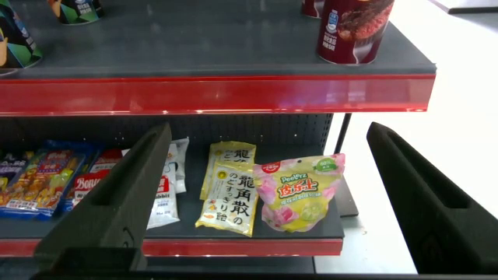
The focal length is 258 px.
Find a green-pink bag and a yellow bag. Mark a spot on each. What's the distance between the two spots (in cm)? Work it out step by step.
Green-pink bag: pixel (299, 191), depth ≈ 52.2 cm
Yellow bag: pixel (230, 194), depth ≈ 63.6 cm
Gap across the image ≈ 15.3 cm
Depth gap = 63.6 - 52.2 = 11.4 cm
Straight-line distance = √(gap across the image² + depth gap²) = √(15.3² + 11.4²) = 19.1 cm
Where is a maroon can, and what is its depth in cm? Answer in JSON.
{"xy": [354, 28], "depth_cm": 24.7}
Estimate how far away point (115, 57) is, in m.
0.300
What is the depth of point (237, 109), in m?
0.274
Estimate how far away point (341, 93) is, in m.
0.272
